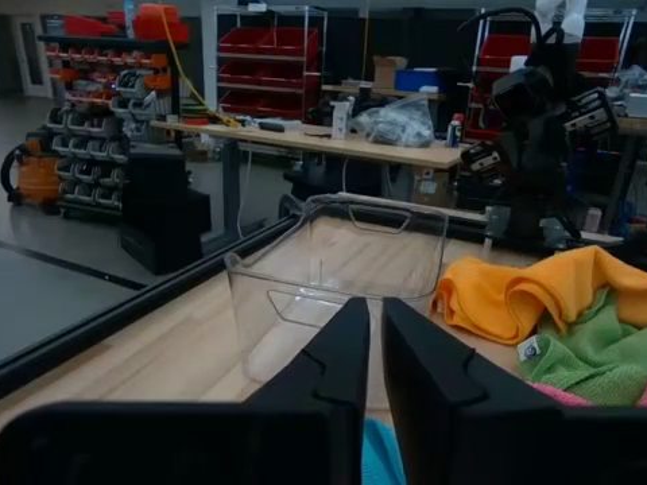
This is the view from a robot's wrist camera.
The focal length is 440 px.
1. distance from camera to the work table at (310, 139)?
2.34 metres
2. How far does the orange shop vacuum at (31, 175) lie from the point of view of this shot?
3.29 metres
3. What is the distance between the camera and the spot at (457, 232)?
0.75 metres
